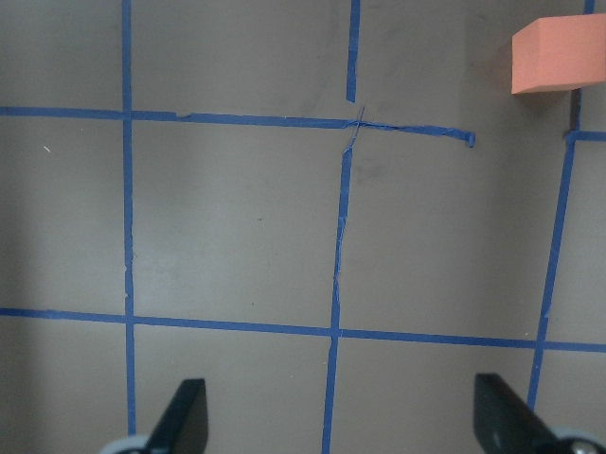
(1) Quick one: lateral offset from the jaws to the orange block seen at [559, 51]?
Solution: The lateral offset of the orange block seen at [559, 51] from the gripper fingertips is 22.0 cm right.
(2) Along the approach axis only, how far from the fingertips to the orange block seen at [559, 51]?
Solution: In the gripper's forward direction, the gap from the tips to the orange block seen at [559, 51] measures 26.4 cm.
